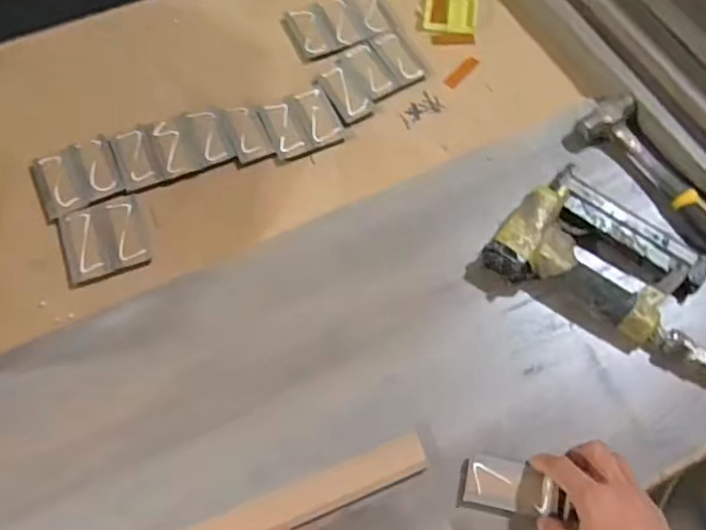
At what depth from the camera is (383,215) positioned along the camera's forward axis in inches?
23.93

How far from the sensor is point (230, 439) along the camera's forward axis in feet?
1.767

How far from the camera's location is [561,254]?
0.575m

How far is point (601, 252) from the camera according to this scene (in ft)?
2.025

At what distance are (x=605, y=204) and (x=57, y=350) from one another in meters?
0.562

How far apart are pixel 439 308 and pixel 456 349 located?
0.043 metres

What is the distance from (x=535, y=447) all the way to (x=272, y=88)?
20.91 inches

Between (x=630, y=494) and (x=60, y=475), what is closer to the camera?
(x=630, y=494)

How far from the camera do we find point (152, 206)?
0.629m

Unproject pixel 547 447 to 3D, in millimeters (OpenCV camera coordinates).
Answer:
(177, 166, 527)

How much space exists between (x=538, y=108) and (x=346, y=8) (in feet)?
0.887

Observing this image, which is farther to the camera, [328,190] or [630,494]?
[328,190]

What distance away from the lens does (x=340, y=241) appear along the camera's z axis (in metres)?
0.593

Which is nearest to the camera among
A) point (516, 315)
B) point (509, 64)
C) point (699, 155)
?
point (516, 315)

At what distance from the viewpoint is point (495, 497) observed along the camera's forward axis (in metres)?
0.506

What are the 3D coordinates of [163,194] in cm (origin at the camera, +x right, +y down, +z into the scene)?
(-20.2, -7.5, 63.4)

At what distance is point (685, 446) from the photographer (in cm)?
54.2

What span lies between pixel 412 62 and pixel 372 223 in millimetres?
235

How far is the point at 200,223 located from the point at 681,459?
0.525m

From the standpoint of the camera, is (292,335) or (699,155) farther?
(699,155)

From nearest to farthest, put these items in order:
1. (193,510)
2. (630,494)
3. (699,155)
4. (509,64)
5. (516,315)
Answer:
(630,494)
(193,510)
(516,315)
(699,155)
(509,64)

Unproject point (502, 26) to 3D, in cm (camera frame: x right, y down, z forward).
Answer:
(18.9, -30.1, 73.6)

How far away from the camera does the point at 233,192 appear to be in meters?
0.638
